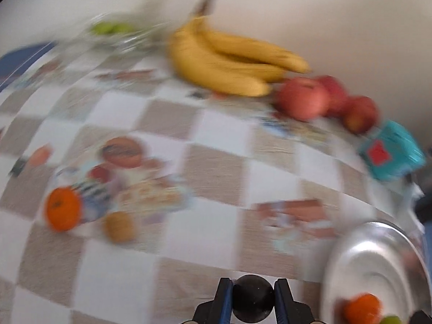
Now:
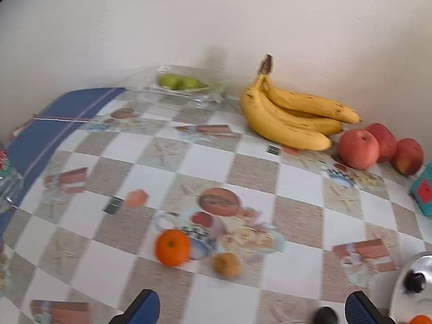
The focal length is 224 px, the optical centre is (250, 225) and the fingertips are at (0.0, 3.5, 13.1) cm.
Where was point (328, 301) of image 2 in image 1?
[245, 272]
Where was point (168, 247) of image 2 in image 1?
[55, 207]
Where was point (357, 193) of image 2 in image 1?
[293, 145]
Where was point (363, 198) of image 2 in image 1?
[300, 151]
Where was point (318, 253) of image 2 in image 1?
[235, 212]
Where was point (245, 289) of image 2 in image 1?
[140, 256]
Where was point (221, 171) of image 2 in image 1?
[131, 118]
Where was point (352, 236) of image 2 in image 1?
[281, 194]
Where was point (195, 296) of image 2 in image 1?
[86, 266]
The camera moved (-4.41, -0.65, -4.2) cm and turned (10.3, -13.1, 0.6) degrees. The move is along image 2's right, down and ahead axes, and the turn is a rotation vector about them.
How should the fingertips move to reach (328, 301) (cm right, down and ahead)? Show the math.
In image 1: (245, 272)
Lens distortion: too large to triangulate
Depth ≈ 22.1 cm
Right of the camera ≈ 8.4 cm
Down from the camera ≈ 8.1 cm
From the fingertips = (right, down, depth) − fingertips = (8.4, 8.1, 22.1) − (0.0, 3.5, 13.1) = (8.4, 4.6, 9.0) cm
Is that point where the fingertips would close? no
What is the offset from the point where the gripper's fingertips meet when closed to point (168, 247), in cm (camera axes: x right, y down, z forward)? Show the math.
In image 1: (55, 207)
Lens distortion: too large to triangulate
Depth ≈ 19.7 cm
Right of the camera ≈ -7.6 cm
Down from the camera ≈ 2.0 cm
From the fingertips = (right, down, depth) − fingertips = (-7.6, 2.0, 19.7) − (0.0, 3.5, 13.1) = (-7.6, -1.5, 6.6) cm
Is that point where the fingertips would close? no
